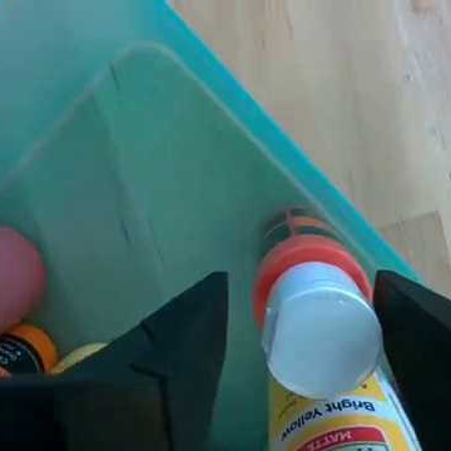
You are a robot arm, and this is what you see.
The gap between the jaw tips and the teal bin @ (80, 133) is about 13.1 cm.
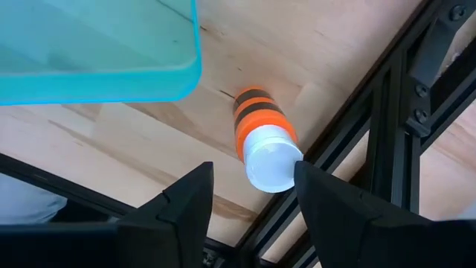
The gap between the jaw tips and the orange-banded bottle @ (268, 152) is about 1.1 cm.
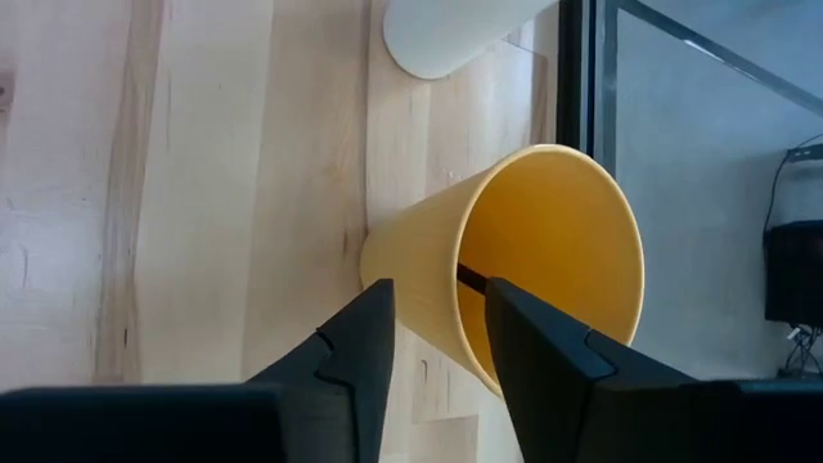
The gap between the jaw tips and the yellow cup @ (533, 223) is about 7.6 cm.
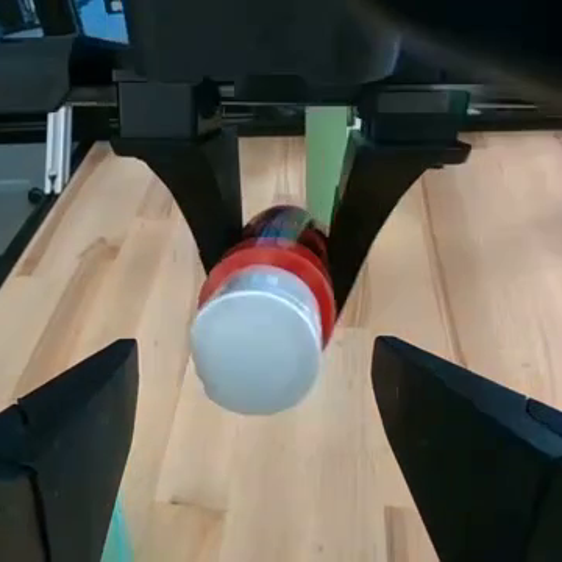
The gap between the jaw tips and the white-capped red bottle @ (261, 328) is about 1.5 cm.
